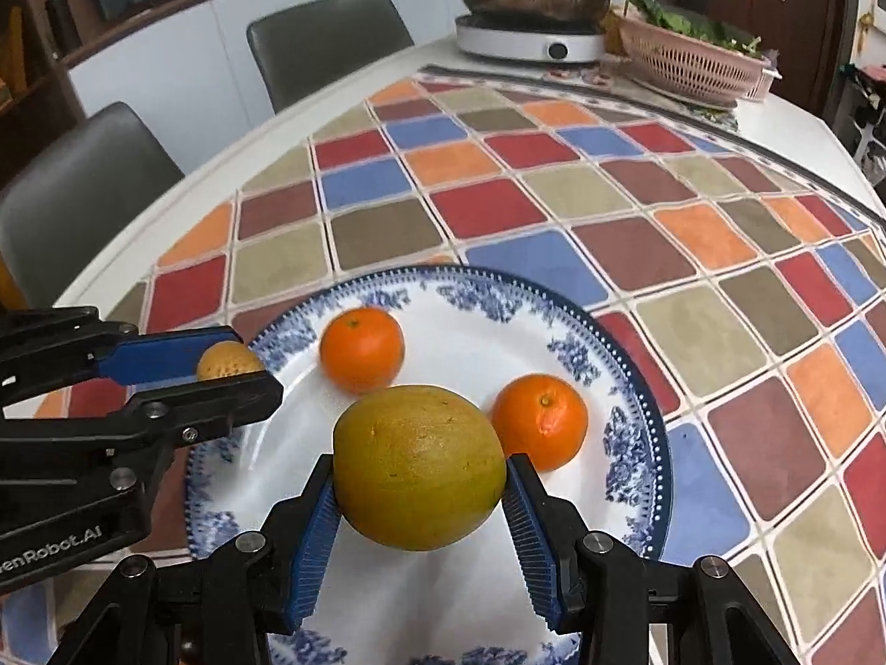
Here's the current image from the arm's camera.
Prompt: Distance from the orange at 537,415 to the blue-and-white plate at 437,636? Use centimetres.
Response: 9.2 centimeters

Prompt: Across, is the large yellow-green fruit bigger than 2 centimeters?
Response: yes

